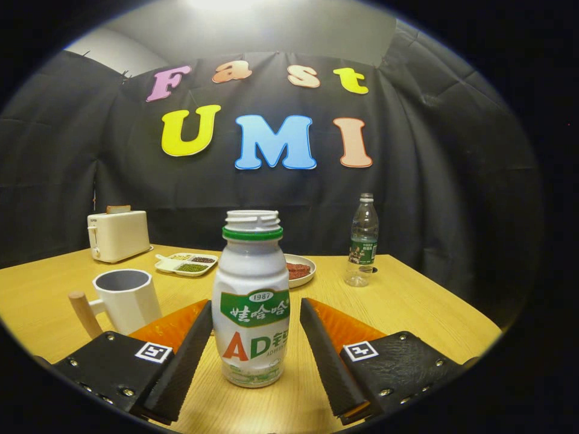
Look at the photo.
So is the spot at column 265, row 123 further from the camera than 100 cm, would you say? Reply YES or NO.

NO

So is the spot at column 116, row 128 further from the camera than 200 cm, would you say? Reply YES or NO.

NO

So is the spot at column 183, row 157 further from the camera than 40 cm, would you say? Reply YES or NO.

YES

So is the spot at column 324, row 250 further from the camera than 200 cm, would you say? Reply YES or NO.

NO

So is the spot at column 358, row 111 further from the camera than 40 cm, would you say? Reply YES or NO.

YES

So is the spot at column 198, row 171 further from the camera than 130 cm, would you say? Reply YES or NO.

NO

